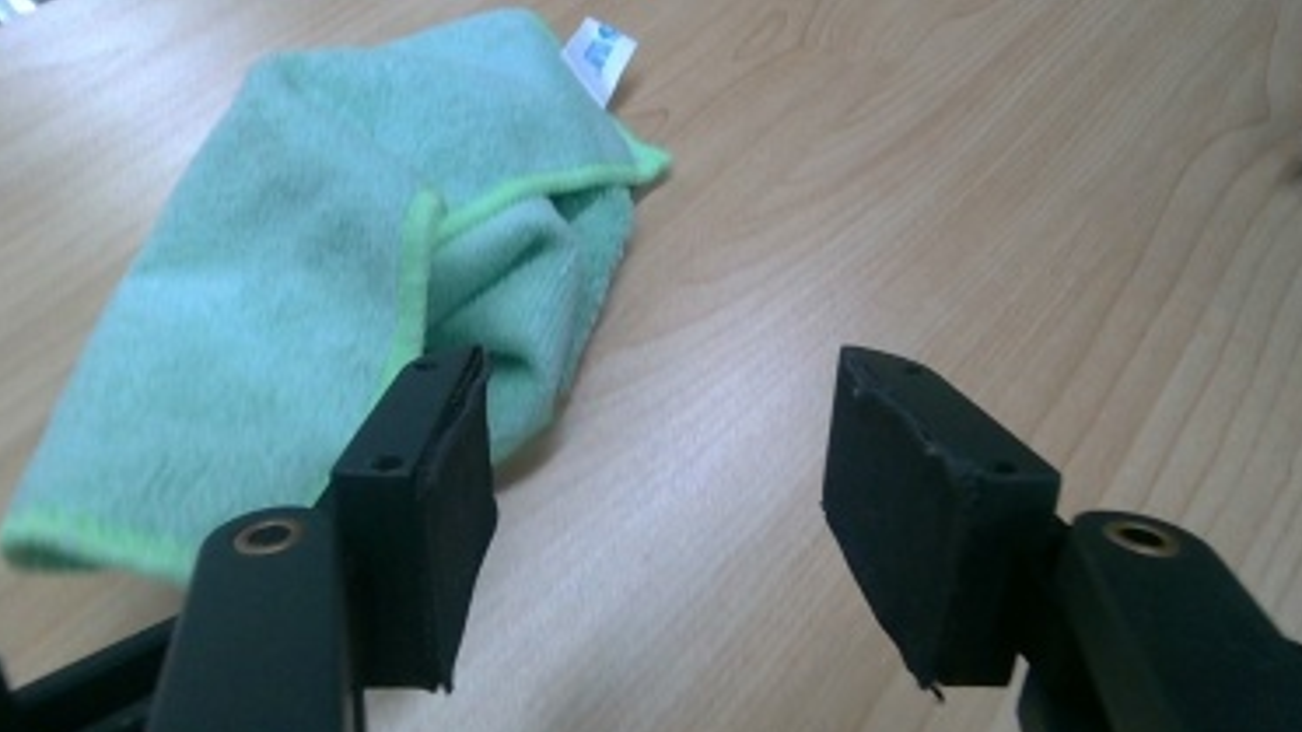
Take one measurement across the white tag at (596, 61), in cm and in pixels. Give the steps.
Physical size ≈ 2.1 cm
Edge pixels: (564, 45), (620, 74)
Size in the image = √((620 - 564)² + (74 - 45)²) = 63 px
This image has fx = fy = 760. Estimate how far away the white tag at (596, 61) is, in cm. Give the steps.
Depth = focal length × physical size / size in the image = 760 × 2.1 / 63 = 25.3 cm
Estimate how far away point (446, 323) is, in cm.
18.9
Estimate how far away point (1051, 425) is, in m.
0.202
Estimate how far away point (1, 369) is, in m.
0.208
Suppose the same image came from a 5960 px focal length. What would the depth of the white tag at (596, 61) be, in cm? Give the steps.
Depth = focal length × physical size / size in the image = 5960 × 2.1 / 63 = 198.7 cm
